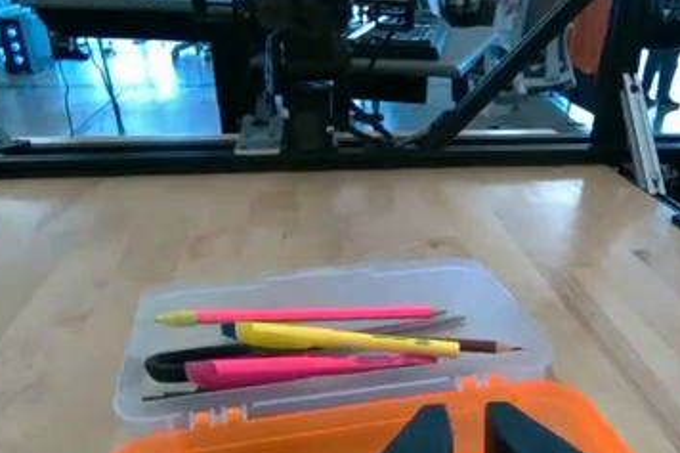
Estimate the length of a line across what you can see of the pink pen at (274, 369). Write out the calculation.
Actual size ~ 12.8 cm
Edges: (188, 377), (422, 357)
Size in pixels = sqrt((422 - 188)**2 + (377 - 357)**2) = 235 px
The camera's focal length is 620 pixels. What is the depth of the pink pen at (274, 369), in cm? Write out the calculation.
Depth = focal length * actual size / size in pixels = 620 * 12.8 / 235 = 33.8 cm
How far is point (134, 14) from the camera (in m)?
1.088
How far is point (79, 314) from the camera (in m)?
0.428
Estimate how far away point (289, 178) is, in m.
0.693
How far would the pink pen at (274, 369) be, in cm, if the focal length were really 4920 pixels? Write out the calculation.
Depth = focal length * actual size / size in pixels = 4920 * 12.8 / 235 = 268.0 cm
